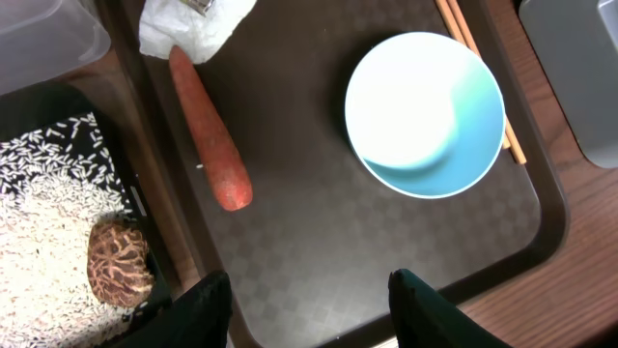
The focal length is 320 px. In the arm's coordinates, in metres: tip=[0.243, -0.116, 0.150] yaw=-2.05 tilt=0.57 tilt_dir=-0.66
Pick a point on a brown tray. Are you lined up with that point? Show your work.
Brown tray: pixel (307, 249)
Spot straight below the gripper: (286, 236)
Gap right in the image ≈ 0.017 m
Gap up in the image ≈ -0.010 m
Image right, in the arm's axes = (cos(yaw), sin(yaw)) = (cos(-2.05), sin(-2.05)) = (-0.461, -0.887)
Image up, in the arm's axes = (-sin(yaw), cos(yaw)) = (0.887, -0.461)
Move = gap right * image right + gap up * image up = 0.017 * (-0.461, -0.887) + (-0.010) * (0.887, -0.461) = (-0.017, -0.010) m
Goal = tip + move = (0.243, -0.116) + (-0.017, -0.010) = (0.226, -0.126) m
Distance to move = sqrt((-0.017)^2 + (-0.010)^2) = 0.01972 m
Lined up (within 0.02 m)? 0.01972 < 0.02, so yes
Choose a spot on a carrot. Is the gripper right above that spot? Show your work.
Carrot: pixel (219, 156)
Spot straight below the gripper: (286, 236)
Gap right in the image ≈ -0.050 m
Gap up in the image ≈ 0.059 m
Image right, in the arm's axes = (cos(yaw), sin(yaw)) = (cos(-2.05), sin(-2.05)) = (-0.461, -0.887)
Image up, in the arm's axes = (-sin(yaw), cos(yaw)) = (0.887, -0.461)
Move = gap right * image right + gap up * image up = -0.050 * (-0.461, -0.887) + 0.059 * (0.887, -0.461) = (0.075, 0.017) m
Goal = tip + move = (0.243, -0.116) + (0.075, 0.017) = (0.318, -0.099) m
Distance to move = sqrt(0.075^2 + 0.017^2) = 0.077 m
Lined up (within 0.02 m)? 0.077 >= 0.02, so no
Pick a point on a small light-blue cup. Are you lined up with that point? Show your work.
Small light-blue cup: pixel (389, 88)
Spot straight below the gripper: (286, 236)
Gap right in the image ≈ 0.084 m
Gap up in the image ≈ 0.123 m
Image right, in the arm's axes = (cos(yaw), sin(yaw)) = (cos(-2.05), sin(-2.05)) = (-0.461, -0.887)
Image up, in the arm's axes = (-sin(yaw), cos(yaw)) = (0.887, -0.461)
Move = gap right * image right + gap up * image up = 0.084 * (-0.461, -0.887) + 0.123 * (0.887, -0.461) = (0.070, -0.131) m
Goal = tip + move = (0.243, -0.116) + (0.070, -0.131) = (0.313, -0.247) m
Distance to move = sqrt(0.070^2 + (-0.131)^2) = 0.149 m
Lined up (within 0.02 m)? 0.149 >= 0.02, so no
